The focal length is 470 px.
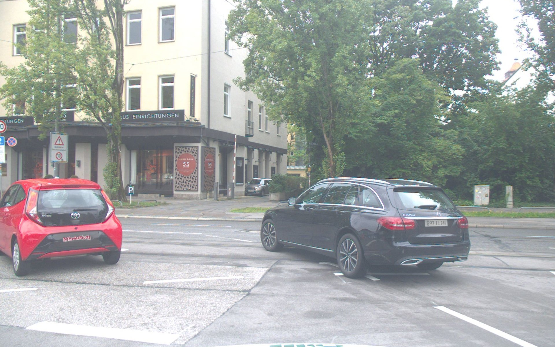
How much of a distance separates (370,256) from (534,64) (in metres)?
25.4

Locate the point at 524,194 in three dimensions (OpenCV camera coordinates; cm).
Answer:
(1349, 127, 2602)

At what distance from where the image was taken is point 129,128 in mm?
30400

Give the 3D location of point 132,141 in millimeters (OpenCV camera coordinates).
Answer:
(-10141, -1872, 31580)

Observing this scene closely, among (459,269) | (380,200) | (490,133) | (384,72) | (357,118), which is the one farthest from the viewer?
(384,72)

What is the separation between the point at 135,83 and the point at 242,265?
2909 cm

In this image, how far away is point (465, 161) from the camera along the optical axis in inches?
1032

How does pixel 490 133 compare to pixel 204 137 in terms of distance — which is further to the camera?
pixel 204 137

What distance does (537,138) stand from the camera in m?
23.9

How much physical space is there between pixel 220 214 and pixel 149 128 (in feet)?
39.6

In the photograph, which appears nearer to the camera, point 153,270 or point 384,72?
point 153,270

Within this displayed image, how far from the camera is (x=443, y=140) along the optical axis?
87.3ft

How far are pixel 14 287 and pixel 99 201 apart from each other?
2172 millimetres

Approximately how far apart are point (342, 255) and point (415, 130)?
20745 millimetres

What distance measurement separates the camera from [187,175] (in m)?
30.3

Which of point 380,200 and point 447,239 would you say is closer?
point 447,239

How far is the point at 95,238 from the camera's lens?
7507 millimetres

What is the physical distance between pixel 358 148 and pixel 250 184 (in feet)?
39.2

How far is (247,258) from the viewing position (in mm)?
8837

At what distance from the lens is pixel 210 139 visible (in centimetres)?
3118

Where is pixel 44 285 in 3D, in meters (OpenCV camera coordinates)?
(-3.47, 1.60, 6.84)

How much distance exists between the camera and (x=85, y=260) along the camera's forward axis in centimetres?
774

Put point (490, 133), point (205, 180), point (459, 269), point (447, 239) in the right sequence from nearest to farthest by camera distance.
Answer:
point (447, 239), point (459, 269), point (490, 133), point (205, 180)
